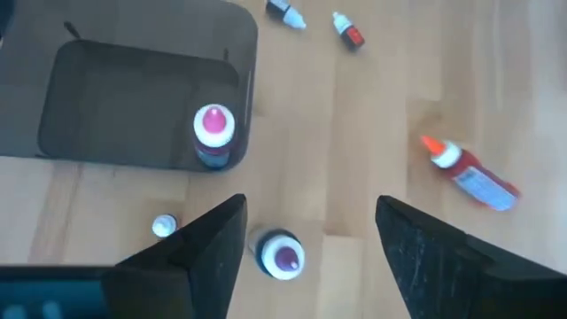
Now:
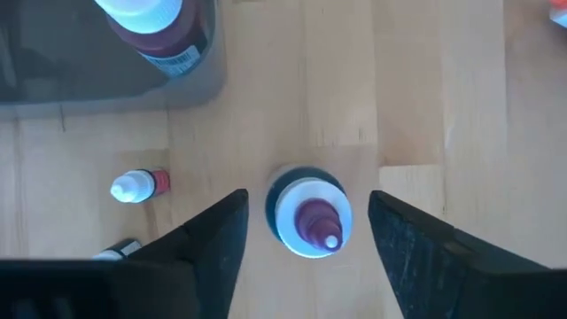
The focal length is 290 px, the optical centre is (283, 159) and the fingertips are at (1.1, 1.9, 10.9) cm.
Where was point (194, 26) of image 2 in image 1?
[235, 145]
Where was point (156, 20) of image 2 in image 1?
[219, 142]
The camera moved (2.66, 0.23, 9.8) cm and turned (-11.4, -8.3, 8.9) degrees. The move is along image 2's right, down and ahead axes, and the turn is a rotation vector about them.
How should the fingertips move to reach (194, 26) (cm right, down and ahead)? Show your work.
Match in image 1: (235, 145)
Lens distortion: small
Corrected for the turn = (235, 145) rotated by (11.4, 8.3, -8.9) degrees = (271, 91)
Parallax in x = 271 - 194 = 77 px
Pixels from centre = 271 - 283 = -12 px
Depth = (focal length * move right - pixels from centre * move ahead) / parallax = (290 * 2.66 - (-12) * 9.8) / 77 = (771.4 - (-117.6)) / 77 = 889 / 77 = 11.5 cm
Right of the camera = (x - centre x) * depth / focal length = (194 - 283) * 11.5 / 290 = -3.5 cm
Down from the camera = (y - centre y) * depth / focal length = (26 - 159) * 11.5 / 290 = -5.3 cm
Offset = (right, down, depth) - fingertips = (-3.5, -5.3, 11.5) - (1.1, 1.9, 10.9) = (-4.6, -7.2, 0.6) cm
Between the fingers? no
